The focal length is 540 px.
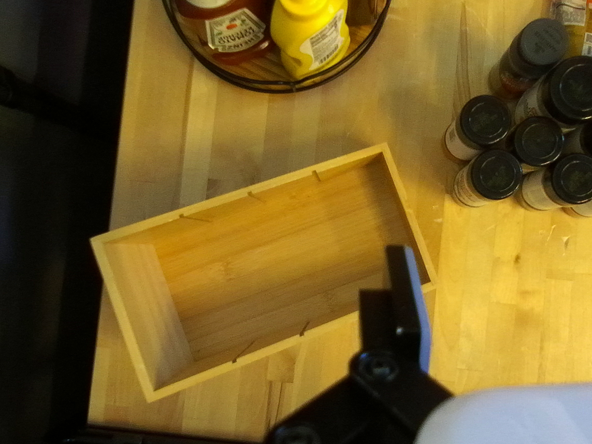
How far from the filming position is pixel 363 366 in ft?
0.343

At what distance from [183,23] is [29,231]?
33.7cm

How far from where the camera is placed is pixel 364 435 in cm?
9.8

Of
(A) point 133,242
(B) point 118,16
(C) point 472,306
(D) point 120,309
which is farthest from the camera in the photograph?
(B) point 118,16

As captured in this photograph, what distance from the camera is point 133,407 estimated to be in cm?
59.2

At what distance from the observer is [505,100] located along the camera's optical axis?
0.559m

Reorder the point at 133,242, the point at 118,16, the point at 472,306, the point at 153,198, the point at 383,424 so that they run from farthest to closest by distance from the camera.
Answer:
1. the point at 118,16
2. the point at 153,198
3. the point at 472,306
4. the point at 133,242
5. the point at 383,424

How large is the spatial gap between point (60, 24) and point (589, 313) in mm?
749

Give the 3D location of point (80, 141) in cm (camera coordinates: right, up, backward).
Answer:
(-30.9, 11.5, -81.2)

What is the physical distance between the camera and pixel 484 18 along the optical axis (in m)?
0.570

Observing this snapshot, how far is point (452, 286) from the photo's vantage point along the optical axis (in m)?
0.561

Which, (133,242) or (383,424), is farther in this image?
(133,242)

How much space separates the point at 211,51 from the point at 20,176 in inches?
12.82

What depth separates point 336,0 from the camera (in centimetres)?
44.9

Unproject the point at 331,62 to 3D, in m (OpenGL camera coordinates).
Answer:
(0.036, 0.158, -0.542)

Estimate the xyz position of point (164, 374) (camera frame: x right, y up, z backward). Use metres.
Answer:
(-0.116, -0.136, -0.495)

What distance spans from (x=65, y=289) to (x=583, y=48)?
0.716 meters

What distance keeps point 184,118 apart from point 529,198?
0.368 meters

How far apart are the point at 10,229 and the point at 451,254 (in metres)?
0.519

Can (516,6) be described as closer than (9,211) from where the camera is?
Yes

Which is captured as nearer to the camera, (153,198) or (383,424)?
(383,424)

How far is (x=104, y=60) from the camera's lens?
0.842 m

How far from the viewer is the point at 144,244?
0.555 metres
